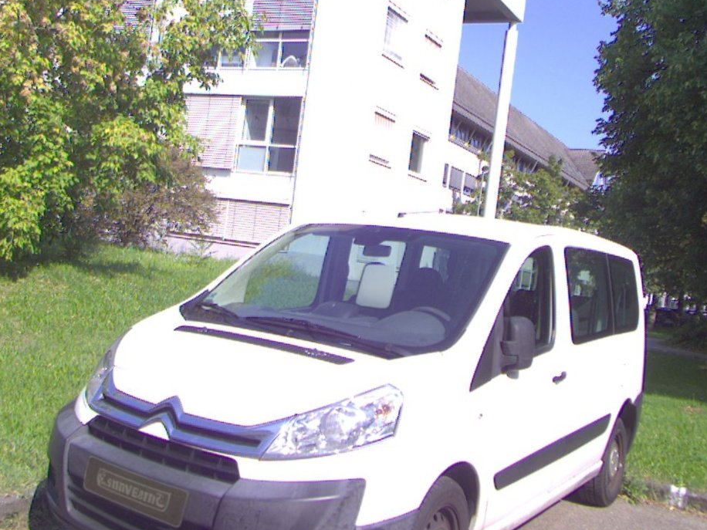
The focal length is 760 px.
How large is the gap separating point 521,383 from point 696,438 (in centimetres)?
549

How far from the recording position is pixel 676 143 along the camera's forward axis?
57.2 feet

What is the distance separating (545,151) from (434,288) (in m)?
73.2

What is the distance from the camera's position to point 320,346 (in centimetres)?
336

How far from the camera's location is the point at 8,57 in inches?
407

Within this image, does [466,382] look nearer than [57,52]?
Yes

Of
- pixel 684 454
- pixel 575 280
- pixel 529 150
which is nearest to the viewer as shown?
pixel 575 280

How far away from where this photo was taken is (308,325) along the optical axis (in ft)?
11.6

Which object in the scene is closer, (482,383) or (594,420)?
(482,383)

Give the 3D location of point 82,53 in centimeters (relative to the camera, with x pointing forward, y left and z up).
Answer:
(998, 359, 270)

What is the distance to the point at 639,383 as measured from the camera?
19.3 feet

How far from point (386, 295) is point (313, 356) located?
5.91 ft

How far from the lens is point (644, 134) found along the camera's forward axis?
18.8 m

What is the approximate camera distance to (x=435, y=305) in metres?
4.79

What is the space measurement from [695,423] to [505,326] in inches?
270

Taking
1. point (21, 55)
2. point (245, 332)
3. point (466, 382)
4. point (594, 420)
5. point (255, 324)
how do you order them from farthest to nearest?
point (21, 55), point (594, 420), point (255, 324), point (245, 332), point (466, 382)

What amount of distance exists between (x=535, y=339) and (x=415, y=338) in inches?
24.6

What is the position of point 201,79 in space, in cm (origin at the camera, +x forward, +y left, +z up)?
(1105, 222, 260)

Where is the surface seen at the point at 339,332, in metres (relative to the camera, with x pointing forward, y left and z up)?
(3.50, 0.07, -0.30)

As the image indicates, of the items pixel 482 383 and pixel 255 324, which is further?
pixel 255 324

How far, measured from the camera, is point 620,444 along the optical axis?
587 cm

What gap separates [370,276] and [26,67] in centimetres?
645

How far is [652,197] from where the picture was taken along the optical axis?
61.8 ft
